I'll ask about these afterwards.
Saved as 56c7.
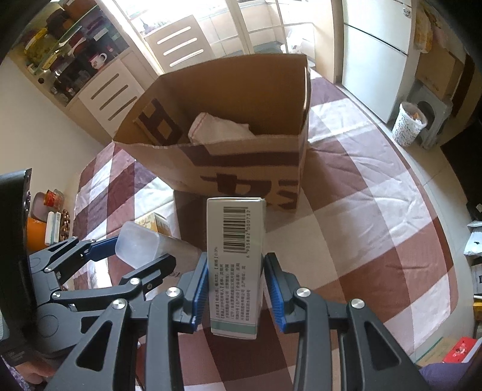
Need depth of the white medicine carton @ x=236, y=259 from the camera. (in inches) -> approximately 3.9 inches
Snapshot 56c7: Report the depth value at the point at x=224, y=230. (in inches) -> approximately 4.0 inches
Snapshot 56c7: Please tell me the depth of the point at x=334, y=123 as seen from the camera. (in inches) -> approximately 11.7 inches
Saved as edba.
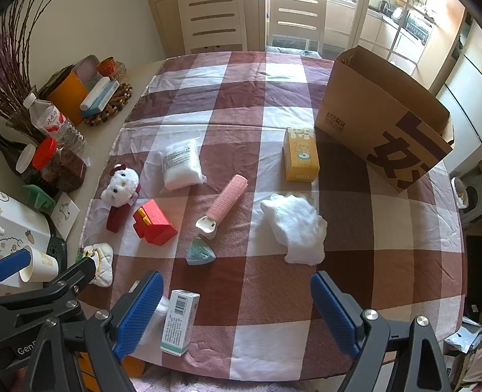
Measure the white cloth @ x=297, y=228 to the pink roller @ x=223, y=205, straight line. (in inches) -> approximately 4.3 inches
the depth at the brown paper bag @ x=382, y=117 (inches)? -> approximately 9.5 inches
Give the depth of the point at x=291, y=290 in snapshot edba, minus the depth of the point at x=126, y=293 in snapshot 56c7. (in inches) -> 6.8 inches
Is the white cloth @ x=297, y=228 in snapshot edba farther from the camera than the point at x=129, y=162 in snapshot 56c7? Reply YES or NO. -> NO
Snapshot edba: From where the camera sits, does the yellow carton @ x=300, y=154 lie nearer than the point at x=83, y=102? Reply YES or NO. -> YES
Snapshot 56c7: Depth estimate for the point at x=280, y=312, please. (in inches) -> approximately 2.9 inches
